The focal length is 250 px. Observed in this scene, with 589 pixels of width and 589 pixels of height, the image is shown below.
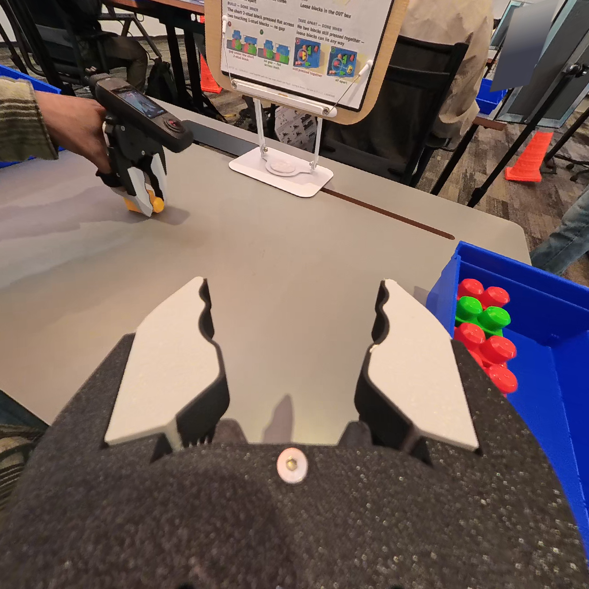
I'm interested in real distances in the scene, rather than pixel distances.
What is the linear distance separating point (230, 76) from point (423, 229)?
1.610ft

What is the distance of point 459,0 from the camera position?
2.468ft

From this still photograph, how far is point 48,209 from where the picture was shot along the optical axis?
0.422 m

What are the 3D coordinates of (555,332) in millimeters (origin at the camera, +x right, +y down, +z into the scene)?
(374, 55, 354)

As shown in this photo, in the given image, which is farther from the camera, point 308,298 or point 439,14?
point 439,14

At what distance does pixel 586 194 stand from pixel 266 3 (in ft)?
4.719

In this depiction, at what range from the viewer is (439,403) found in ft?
0.214

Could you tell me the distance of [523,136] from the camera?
89.5 centimetres

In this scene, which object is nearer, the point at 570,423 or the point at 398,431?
the point at 398,431

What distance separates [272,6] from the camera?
405mm

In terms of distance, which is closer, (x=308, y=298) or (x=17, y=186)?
(x=308, y=298)

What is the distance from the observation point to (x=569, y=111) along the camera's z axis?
0.853 meters

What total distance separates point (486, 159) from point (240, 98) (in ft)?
10.564

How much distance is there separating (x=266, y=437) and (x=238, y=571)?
0.794 ft

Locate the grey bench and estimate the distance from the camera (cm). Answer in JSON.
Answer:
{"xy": [286, 248], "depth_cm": 43.8}

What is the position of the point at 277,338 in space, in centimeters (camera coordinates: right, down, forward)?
(-2.2, 5.8, 32.5)

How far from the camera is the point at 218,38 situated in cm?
45.8

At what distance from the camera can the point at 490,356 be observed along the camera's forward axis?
27.1 centimetres
